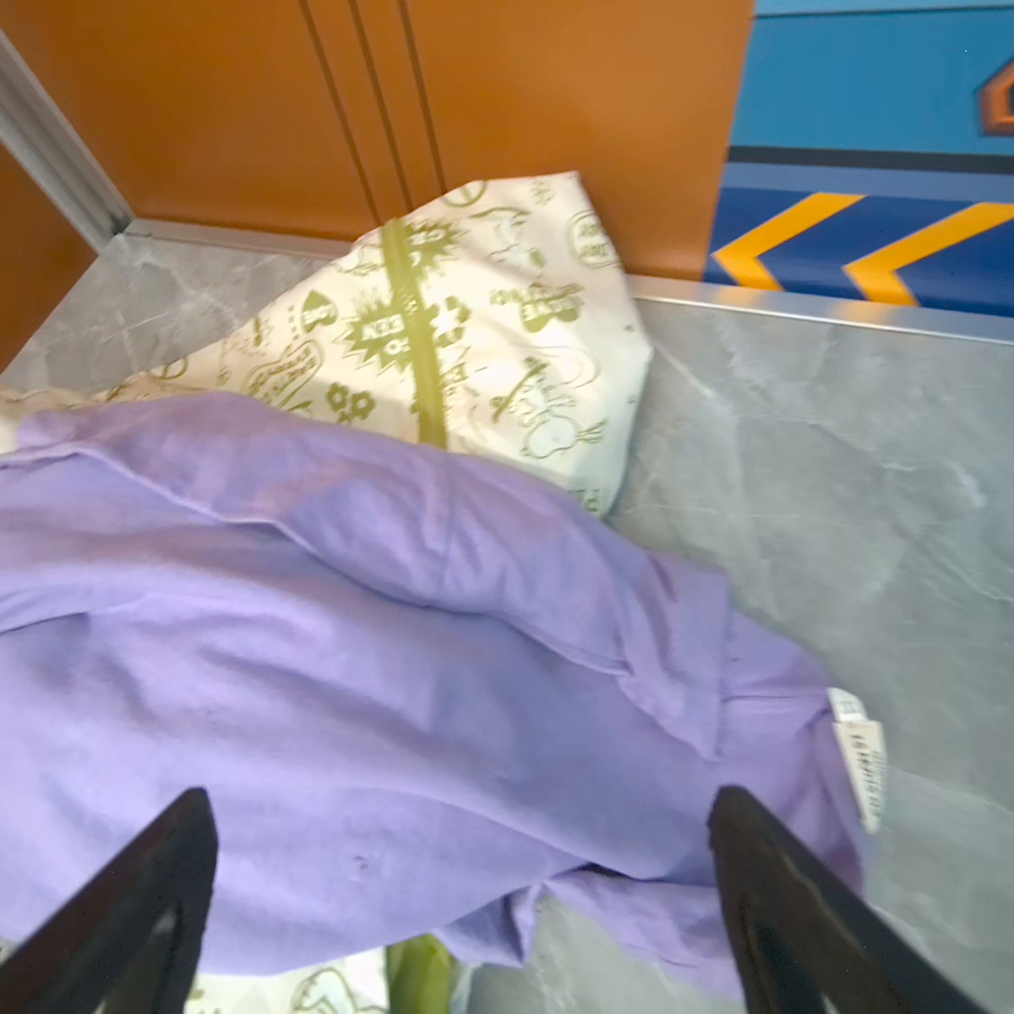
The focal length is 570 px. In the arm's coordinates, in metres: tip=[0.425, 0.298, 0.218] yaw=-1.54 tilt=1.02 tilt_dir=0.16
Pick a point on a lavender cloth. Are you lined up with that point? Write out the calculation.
Lavender cloth: pixel (461, 699)
Going straight down, the gripper lands at: (534, 836)
Error right in the image ≈ -0.022 m
Error up in the image ≈ 0.040 m
Image right, in the arm's axes = (cos(yaw), sin(yaw)) = (cos(-1.54), sin(-1.54)) = (0.031, -1.000)
Image up, in the arm's axes = (-sin(yaw), cos(yaw)) = (1.000, 0.031)
Move = error right × image right + error up × image up = -0.022 × (0.031, -1.000) + 0.040 × (1.000, 0.031) = (0.039, 0.023) m
Goal = tip + move = (0.425, 0.298) + (0.039, 0.023) = (0.464, 0.321) m
Distance to move = √(0.039² + 0.023²) = 0.045 m
Lined up (within 0.02 m)? 0.045 ≥ 0.02, so no
